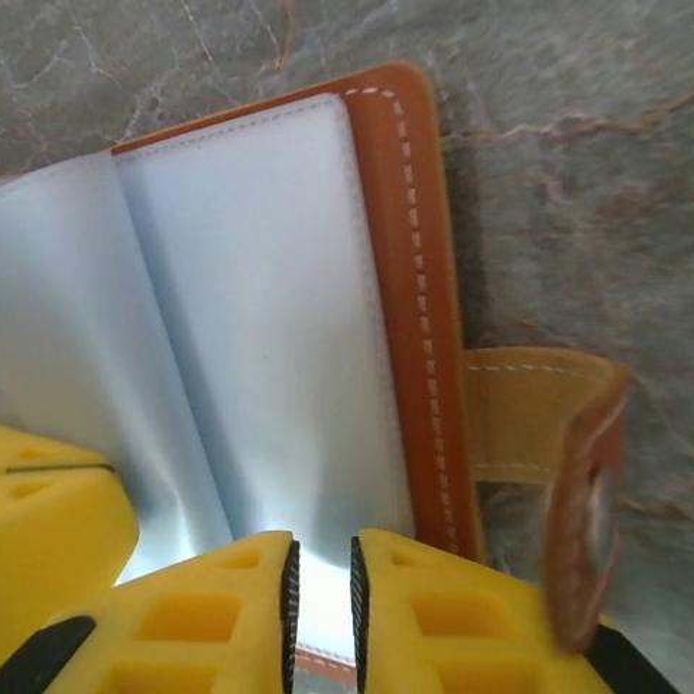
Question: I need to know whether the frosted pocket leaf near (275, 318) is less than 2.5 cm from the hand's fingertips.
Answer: no

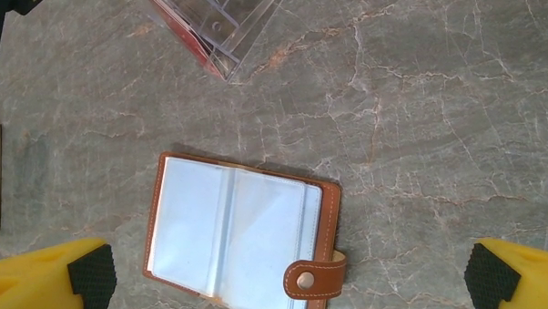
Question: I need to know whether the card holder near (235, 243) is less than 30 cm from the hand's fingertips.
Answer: yes

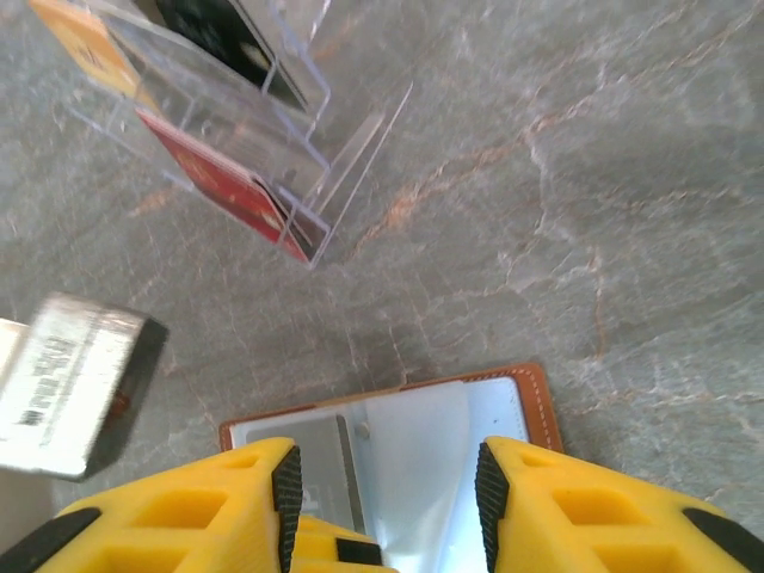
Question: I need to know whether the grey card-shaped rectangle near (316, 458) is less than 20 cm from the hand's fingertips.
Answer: yes

